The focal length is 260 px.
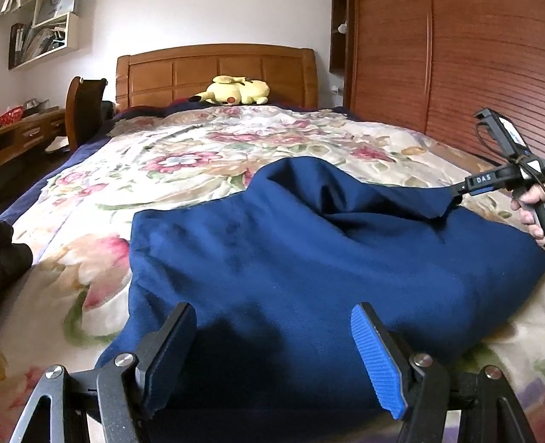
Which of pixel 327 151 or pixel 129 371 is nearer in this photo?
pixel 129 371

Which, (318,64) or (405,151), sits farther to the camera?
(318,64)

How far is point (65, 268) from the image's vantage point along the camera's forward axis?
0.246m

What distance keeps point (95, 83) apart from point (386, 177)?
135.5cm

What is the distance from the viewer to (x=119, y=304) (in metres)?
0.212

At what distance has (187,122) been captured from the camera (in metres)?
1.265

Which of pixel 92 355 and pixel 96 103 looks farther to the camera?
pixel 96 103

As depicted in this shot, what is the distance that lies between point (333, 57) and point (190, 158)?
1744mm

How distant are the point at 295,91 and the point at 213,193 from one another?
5.298 ft

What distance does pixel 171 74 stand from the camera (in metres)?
1.484

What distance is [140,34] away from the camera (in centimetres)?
134.3

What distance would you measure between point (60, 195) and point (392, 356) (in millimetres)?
652

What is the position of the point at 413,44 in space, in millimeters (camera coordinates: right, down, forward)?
(683, -889, 955)

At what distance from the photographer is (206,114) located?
53.12 inches

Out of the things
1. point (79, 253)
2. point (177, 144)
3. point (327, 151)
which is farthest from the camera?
point (177, 144)

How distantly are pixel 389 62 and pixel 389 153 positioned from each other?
827 mm

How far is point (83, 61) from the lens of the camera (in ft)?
4.187

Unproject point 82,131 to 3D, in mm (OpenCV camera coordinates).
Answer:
(-885, -439, 959)

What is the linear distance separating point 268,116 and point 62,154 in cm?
113.0

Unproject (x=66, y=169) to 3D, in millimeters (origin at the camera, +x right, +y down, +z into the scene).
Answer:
(-633, -174, 627)

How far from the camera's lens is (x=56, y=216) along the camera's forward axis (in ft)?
1.207

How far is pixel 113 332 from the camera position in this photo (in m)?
0.182

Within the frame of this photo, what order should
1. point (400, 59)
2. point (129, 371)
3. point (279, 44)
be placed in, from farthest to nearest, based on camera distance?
point (279, 44) > point (400, 59) > point (129, 371)
